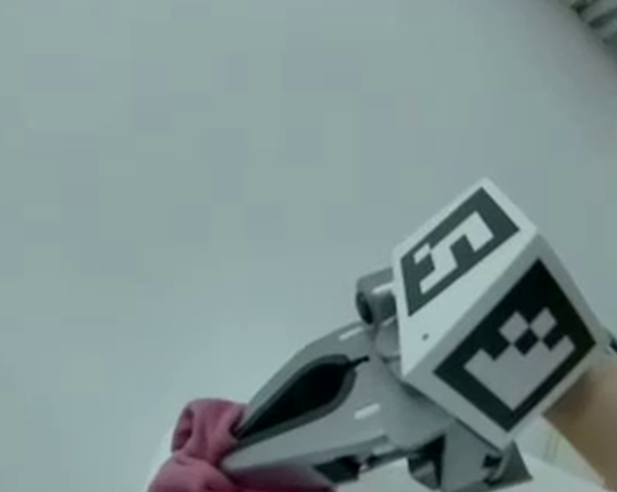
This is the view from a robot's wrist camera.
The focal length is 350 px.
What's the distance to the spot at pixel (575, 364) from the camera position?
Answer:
11.1 cm
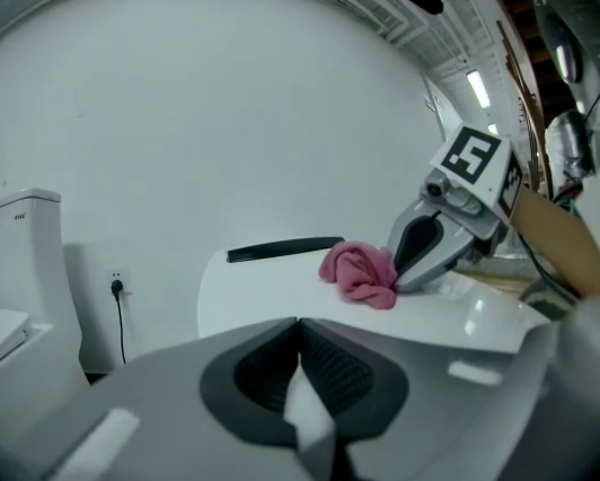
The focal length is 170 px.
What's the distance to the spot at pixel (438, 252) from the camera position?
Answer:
14.9 cm
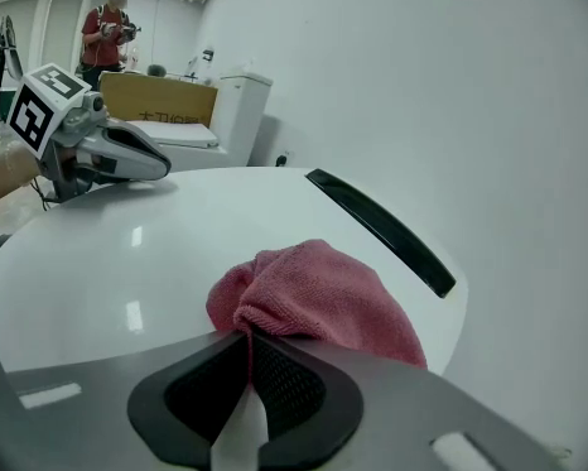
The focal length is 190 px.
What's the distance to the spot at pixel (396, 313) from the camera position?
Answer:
12.3 cm
